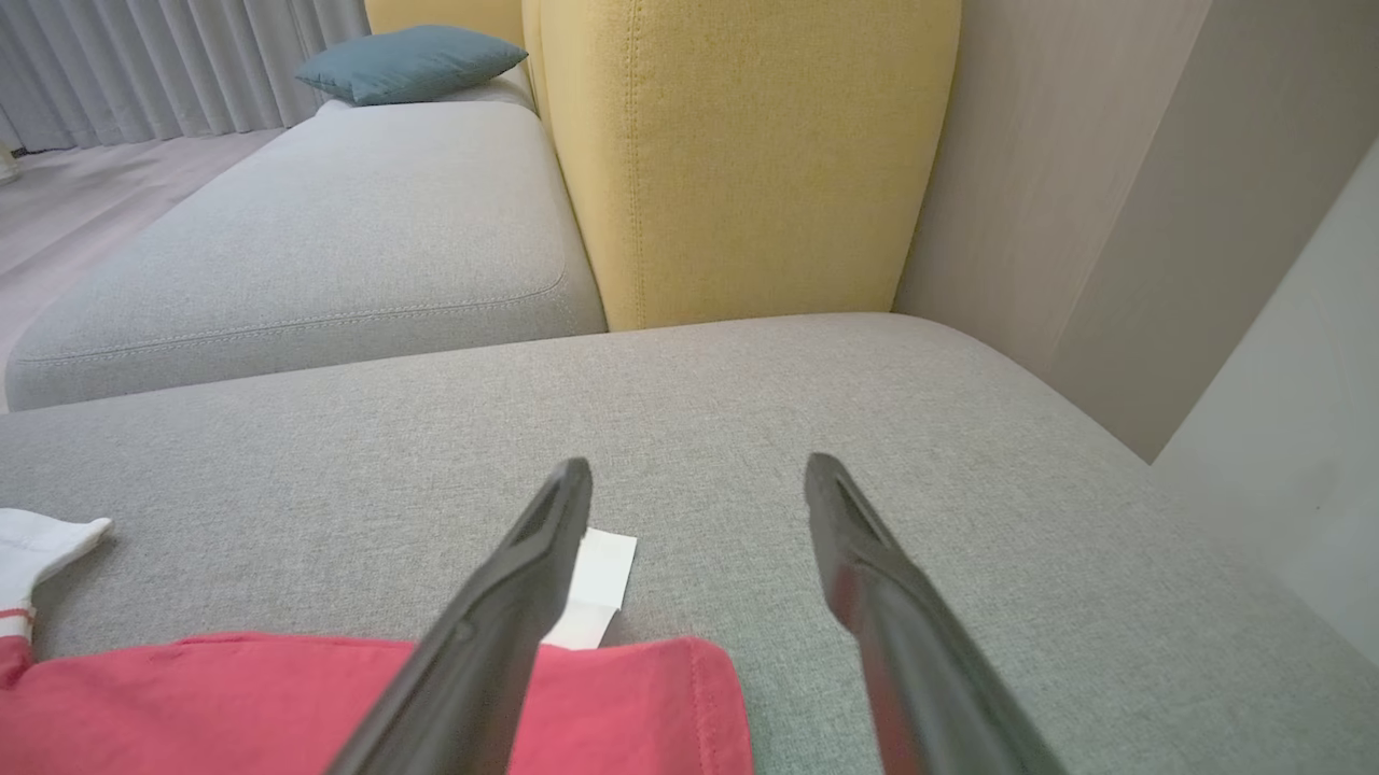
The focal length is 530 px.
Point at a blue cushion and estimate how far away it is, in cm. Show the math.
Position in the image: (409, 66)
Edge pixels: (311, 85), (513, 45)
Span in the image = sqrt((513 - 311)^2 + (85 - 45)^2) = 206 px
Real span: about 53.5 cm
Depth = focal length * real span / span in the image = 530 * 53.5 / 206 = 137.6 cm
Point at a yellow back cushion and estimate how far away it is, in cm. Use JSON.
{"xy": [744, 114], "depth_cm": 41.1}
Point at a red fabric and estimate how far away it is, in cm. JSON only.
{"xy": [218, 703], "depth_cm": 16.2}
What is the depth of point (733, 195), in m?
0.449
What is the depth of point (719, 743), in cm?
15.9
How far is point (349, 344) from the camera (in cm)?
48.9
